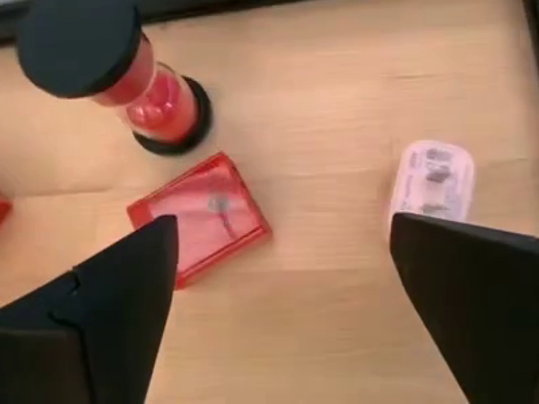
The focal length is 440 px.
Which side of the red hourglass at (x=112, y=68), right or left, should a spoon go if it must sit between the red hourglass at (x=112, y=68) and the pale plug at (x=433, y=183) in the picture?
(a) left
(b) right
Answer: b
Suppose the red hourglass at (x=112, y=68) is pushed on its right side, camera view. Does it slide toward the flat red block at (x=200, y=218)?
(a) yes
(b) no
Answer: b
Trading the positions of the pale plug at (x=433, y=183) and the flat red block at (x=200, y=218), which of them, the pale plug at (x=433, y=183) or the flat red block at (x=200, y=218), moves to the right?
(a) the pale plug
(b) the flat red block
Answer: b
